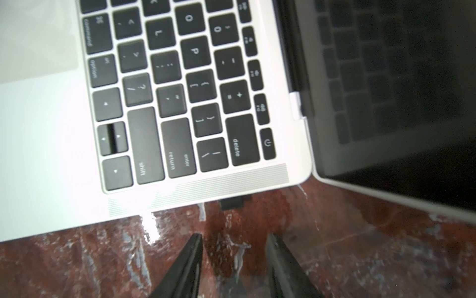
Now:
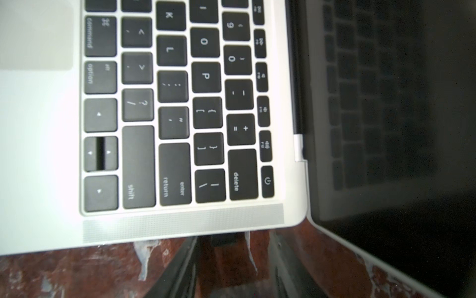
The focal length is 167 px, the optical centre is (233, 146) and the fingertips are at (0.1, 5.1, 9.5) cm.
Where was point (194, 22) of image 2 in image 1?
[177, 1]
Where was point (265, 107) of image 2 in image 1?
[256, 70]
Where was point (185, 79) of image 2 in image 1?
[176, 58]
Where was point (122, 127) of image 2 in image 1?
[127, 112]
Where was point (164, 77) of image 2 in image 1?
[157, 59]
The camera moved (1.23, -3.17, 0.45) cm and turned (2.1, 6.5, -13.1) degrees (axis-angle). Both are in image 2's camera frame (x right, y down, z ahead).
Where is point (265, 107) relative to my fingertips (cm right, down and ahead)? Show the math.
Match in image 1: (256, 70)
Lens distortion: small, but non-square pixels can throw off triangulation
Depth by eye ~ 9.7 cm
Right of the camera ~ 1.8 cm
Down from the camera ~ -2.1 cm
From the fingertips = (right, down, depth) - fingertips = (1.8, -2.1, 9.7) - (0.1, 5.1, 9.5) = (1.7, -7.2, 0.2) cm
Between the fingers? no
